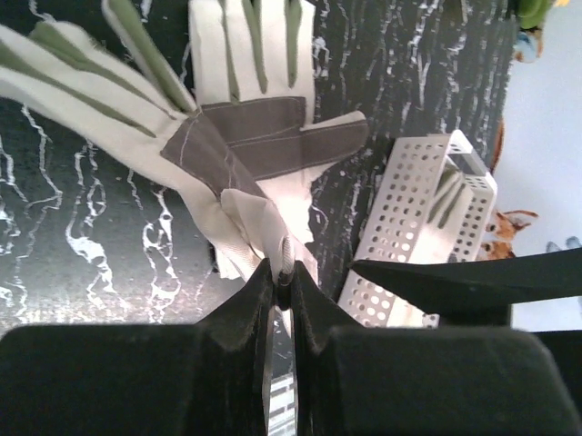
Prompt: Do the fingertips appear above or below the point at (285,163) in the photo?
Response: In the photo, the fingertips are below the point at (285,163).

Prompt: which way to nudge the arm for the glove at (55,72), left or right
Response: Pretty sure it's left.

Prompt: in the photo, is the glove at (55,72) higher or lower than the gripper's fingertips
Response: In the photo, the glove at (55,72) appears higher than the gripper's fingertips.

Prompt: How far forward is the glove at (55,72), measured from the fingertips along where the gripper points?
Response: Roughly 4.1 inches ahead of the tips.

